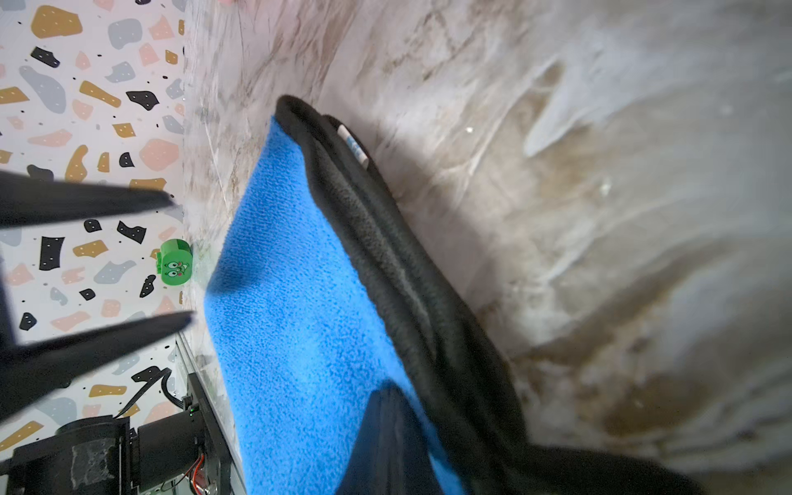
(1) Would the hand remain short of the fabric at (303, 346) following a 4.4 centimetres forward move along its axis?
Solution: no
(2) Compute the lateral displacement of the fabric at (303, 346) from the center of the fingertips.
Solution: left 3.9 centimetres
